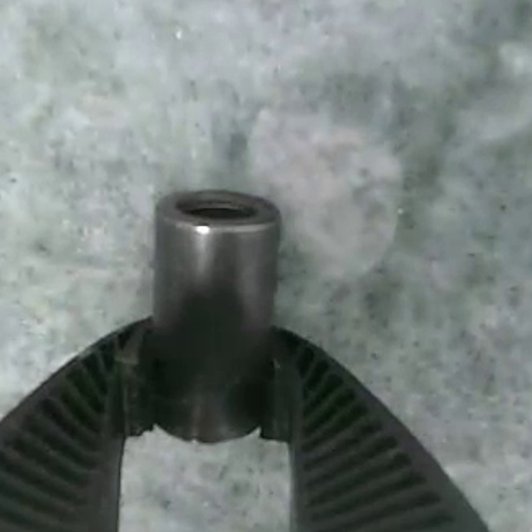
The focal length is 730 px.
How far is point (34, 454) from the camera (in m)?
0.094
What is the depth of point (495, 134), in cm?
12.8
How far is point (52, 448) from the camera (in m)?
0.097
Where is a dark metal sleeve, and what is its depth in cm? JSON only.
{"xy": [217, 236], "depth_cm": 10.8}
